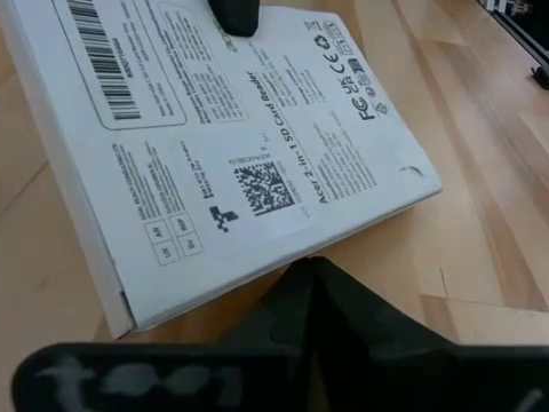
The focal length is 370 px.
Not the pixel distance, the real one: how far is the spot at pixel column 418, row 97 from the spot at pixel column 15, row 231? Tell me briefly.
~0.166 m
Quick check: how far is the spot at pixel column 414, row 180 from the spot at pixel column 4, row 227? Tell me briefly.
Close to 0.117 m.
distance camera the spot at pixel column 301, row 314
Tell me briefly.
0.070 m from the camera.
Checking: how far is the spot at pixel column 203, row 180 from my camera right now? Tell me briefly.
Looks like 0.078 m.
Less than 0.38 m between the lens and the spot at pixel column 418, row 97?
Yes
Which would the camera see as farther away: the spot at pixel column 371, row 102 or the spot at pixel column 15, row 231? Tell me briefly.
The spot at pixel column 371, row 102, it's more distant.
